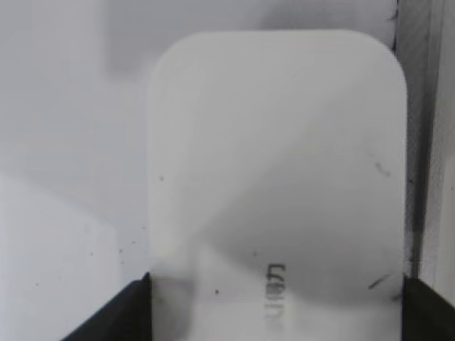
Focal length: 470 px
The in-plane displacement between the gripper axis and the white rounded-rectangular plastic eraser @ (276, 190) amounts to 0.0 in to the right and 1.3 in up.
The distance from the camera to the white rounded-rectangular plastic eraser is 4.2 in.
